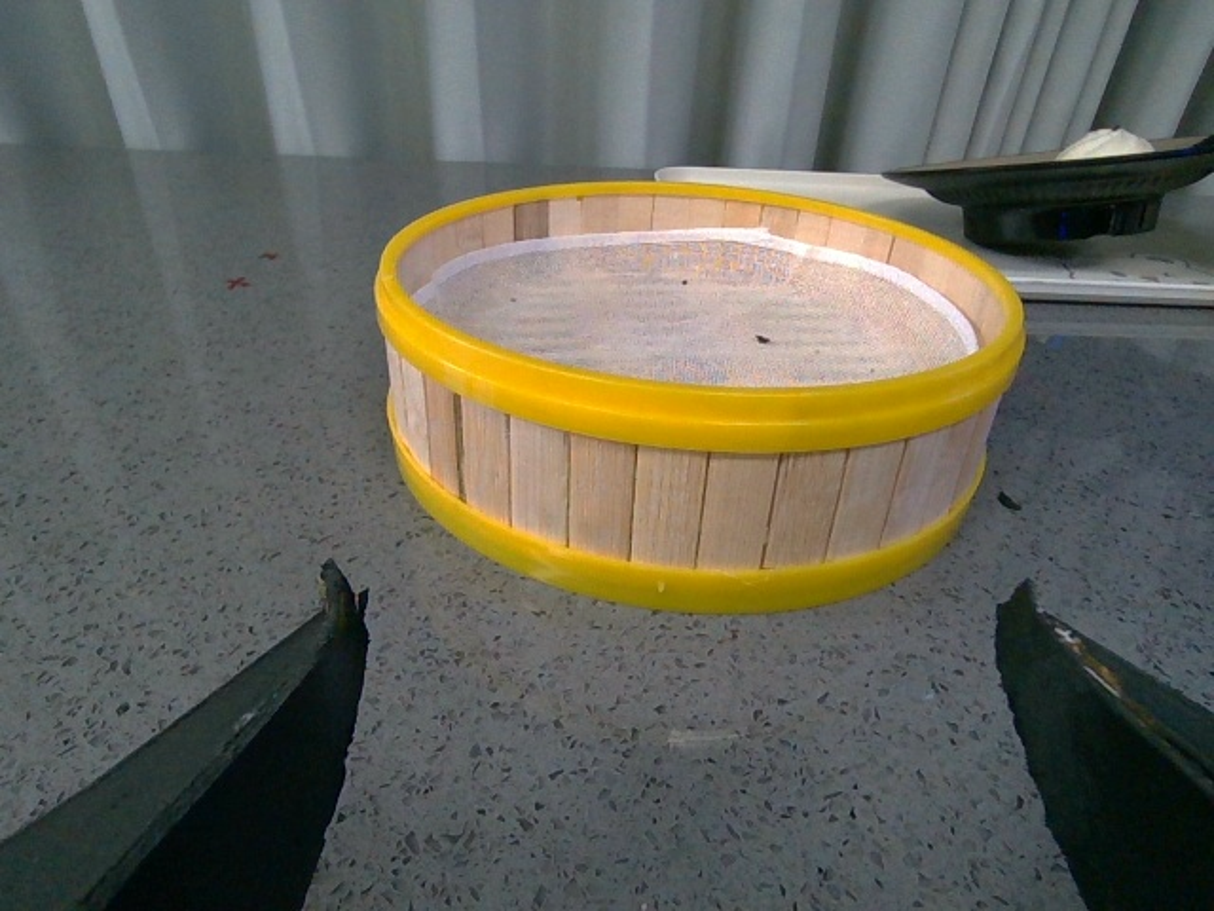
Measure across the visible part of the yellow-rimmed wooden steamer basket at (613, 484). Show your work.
Actual span ~ 17.5 cm
Opposite edges: (390, 376), (990, 419)
Span in pixels = sqrt((990 - 390)**2 + (419 - 376)**2) = 602 px
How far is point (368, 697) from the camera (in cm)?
18.0
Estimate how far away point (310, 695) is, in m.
0.082
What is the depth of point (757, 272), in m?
0.359
